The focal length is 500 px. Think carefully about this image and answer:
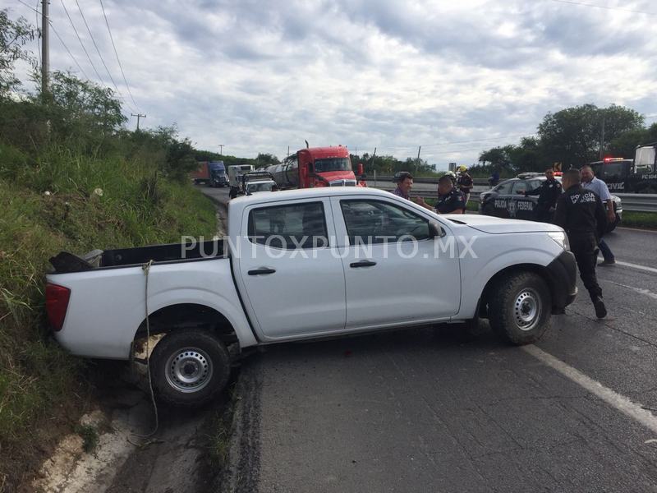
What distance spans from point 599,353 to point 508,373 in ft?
3.60

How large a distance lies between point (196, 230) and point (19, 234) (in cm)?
767

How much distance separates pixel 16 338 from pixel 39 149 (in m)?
6.08

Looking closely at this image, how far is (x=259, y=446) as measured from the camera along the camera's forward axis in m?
3.54

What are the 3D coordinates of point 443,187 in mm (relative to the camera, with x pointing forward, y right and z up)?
(7727, 1753, 899)

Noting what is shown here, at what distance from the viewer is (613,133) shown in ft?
190

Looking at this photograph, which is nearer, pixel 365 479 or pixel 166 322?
pixel 365 479

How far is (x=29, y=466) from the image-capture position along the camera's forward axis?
331 centimetres

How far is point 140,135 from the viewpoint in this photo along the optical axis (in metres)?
23.8

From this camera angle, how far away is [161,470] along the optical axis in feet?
12.8

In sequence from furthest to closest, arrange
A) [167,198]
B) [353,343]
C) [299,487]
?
[167,198] → [353,343] → [299,487]

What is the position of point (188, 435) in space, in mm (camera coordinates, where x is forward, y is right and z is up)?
(4348, -1206, -1623)

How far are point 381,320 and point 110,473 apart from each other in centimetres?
254

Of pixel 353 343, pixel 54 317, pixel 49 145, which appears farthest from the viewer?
pixel 49 145

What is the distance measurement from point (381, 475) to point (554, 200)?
876 cm

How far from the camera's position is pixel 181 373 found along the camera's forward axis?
439cm

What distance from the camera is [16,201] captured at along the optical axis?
6055 millimetres

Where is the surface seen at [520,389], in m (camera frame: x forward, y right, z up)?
(4.12, 1.57, -1.17)

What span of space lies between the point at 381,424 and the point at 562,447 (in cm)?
121

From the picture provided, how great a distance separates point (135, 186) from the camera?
10.4m

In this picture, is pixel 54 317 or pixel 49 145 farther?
pixel 49 145

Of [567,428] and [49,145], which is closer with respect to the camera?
[567,428]

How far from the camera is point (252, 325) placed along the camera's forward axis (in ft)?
14.7
